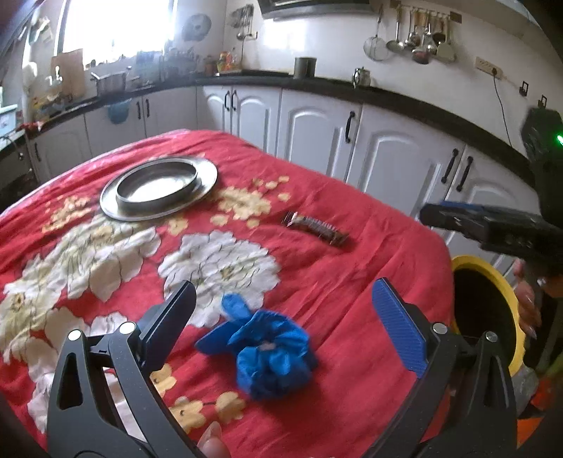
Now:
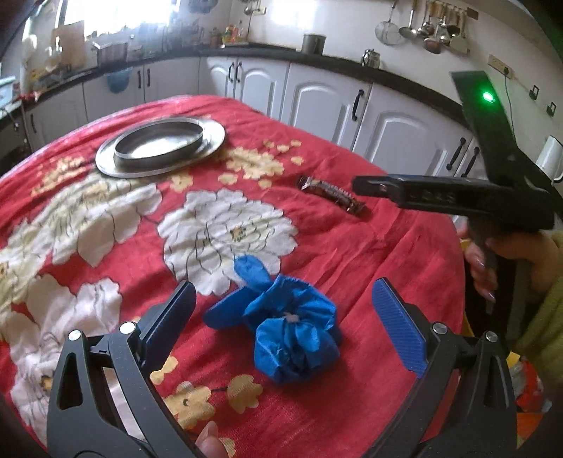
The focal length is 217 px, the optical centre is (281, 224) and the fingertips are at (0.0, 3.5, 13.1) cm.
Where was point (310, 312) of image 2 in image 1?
[285, 341]
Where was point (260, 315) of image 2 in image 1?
[242, 344]
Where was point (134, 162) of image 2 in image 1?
[135, 206]
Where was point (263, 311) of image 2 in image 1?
[244, 341]
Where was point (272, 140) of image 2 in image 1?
[261, 178]
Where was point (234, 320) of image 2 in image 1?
[221, 347]
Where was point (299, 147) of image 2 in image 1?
[286, 182]
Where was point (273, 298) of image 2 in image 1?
[252, 330]
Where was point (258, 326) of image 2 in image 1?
[238, 353]
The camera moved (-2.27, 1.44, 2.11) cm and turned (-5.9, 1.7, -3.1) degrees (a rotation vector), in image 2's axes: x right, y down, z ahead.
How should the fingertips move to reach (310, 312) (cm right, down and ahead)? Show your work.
Match in image 1: (285, 341)
Lens distortion: significant, but it mostly cancels in the depth
With the camera's turn undone = (285, 341) rotated by (5.9, -1.7, 3.1) degrees = (273, 313)
Parallax in x = 273 - 310 = -37 px
Pixels from centre = 273 - 281 = -8 px
Depth = (focal length · move right - pixels from centre · move ahead) / parallax = (217 · (-2.27) - (-8) · 2.11) / (-37) = (-492.59 - (-16.88)) / (-37) = -475.71 / (-37) = 12.9 cm
Right of the camera ≈ 1.9 cm
Down from the camera ≈ 5.6 cm
From the fingertips = (right, down, depth) - fingertips = (1.9, 5.6, 12.9) - (0.0, 3.5, 13.1) = (1.9, 2.1, -0.2) cm
If I closed now, would that point be between the fingertips? no
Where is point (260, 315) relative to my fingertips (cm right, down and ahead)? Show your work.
Match in image 1: (242, 344)
Lens distortion: too large to triangulate
Depth ≈ 11.2 cm
Right of the camera ≈ -1.2 cm
Down from the camera ≈ 5.0 cm
From the fingertips = (right, down, depth) - fingertips = (-1.2, 5.0, 11.2) - (0.0, 3.5, 13.1) = (-1.2, 1.5, -1.9) cm
If I closed now, would that point be between the fingertips? yes
